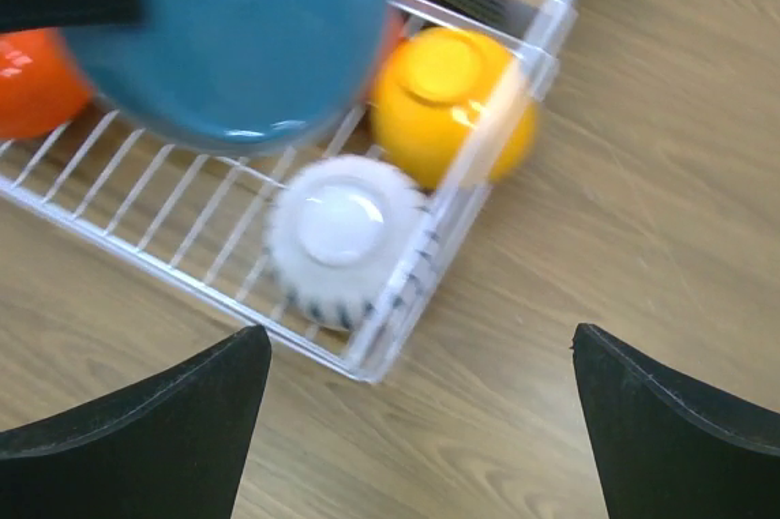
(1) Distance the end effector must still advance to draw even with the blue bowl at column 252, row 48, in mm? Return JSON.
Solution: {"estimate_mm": 76}
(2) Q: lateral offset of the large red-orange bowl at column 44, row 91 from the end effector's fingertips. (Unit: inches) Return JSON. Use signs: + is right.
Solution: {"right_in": -10.3}
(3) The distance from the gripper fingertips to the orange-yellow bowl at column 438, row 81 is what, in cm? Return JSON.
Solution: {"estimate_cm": 21.3}
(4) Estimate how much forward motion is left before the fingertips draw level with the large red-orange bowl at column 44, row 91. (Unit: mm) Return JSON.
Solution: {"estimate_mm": 244}
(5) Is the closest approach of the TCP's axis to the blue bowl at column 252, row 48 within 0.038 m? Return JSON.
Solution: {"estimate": false}
